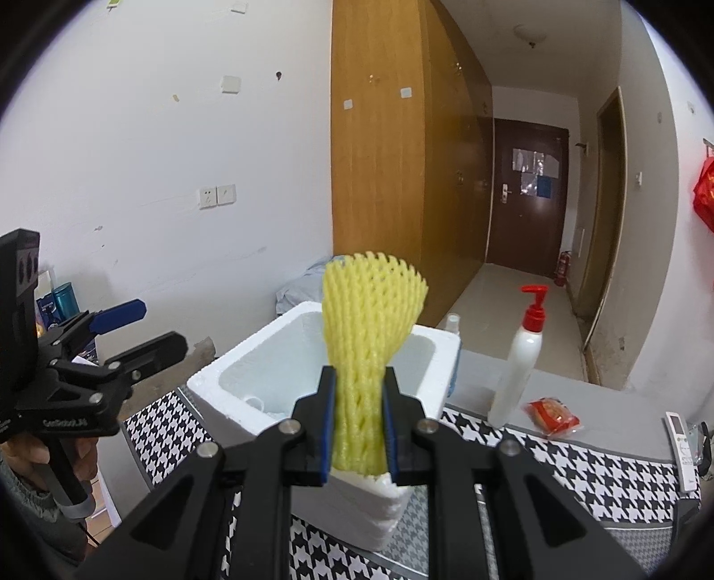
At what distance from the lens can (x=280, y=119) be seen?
1.094 metres

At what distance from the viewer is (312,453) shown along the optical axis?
6.9 cm

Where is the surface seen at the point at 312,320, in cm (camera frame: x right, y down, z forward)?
(-4.9, 1.8, 29.4)

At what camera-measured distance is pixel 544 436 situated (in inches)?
11.26

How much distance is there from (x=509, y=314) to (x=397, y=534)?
238.5 centimetres

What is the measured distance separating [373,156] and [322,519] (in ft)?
4.955

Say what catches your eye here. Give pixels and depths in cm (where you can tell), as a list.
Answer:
- yellow foam net sleeve (368,338)
- red snack packet (553,415): 29.3 cm
- white foam box (241,374): 21.5 cm
- houndstooth cloth (580,460)
- remote (680,441)

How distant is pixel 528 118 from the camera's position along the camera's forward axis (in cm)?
238.5

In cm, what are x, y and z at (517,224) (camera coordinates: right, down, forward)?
(211.5, -104.9, 305.9)

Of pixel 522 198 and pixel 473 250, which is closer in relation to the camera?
pixel 473 250

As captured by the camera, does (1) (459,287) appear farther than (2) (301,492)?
Yes

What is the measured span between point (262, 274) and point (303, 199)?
18.38 inches

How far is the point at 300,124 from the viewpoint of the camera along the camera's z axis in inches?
47.29

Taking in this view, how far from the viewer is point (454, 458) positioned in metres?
0.061

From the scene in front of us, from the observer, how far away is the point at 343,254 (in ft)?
5.564

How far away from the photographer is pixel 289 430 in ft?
0.244

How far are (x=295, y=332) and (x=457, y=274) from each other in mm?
2148

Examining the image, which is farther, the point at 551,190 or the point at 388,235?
the point at 551,190
